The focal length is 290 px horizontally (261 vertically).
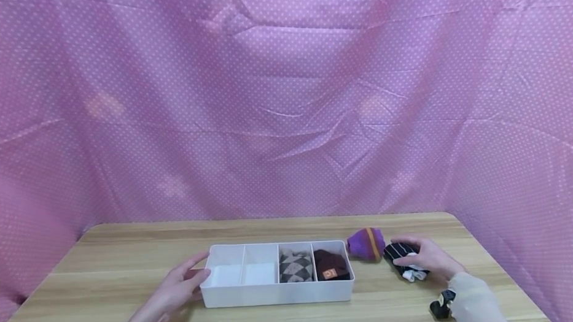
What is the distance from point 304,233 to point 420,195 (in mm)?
354

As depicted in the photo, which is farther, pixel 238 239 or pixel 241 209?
pixel 241 209

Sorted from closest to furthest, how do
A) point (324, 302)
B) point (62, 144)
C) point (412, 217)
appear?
point (324, 302) < point (62, 144) < point (412, 217)

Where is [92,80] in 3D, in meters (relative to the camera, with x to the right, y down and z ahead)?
(-0.395, -0.182, 0.631)

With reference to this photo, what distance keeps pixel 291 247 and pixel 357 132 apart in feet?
1.126

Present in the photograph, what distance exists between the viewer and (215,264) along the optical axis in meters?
0.654

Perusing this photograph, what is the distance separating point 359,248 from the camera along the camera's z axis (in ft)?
2.146

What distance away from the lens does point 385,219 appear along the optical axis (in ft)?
2.650

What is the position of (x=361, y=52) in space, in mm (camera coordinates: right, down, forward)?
(159, -253, 623)

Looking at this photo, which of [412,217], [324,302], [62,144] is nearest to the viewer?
[324,302]

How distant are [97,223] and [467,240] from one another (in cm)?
97.2

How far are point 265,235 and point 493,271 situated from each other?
1.741ft

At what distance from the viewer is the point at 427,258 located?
57.1 cm

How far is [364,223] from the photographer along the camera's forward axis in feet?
2.583

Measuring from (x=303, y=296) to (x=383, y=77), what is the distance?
1.797ft

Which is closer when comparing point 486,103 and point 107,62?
point 107,62

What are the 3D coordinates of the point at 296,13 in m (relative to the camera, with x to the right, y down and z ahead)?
(0.019, -0.312, 0.577)

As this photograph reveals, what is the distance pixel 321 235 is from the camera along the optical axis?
724 millimetres

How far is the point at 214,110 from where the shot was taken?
2.266ft

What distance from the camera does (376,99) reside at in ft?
2.266

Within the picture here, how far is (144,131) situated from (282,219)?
42.7 centimetres

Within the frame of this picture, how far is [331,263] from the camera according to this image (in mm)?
588
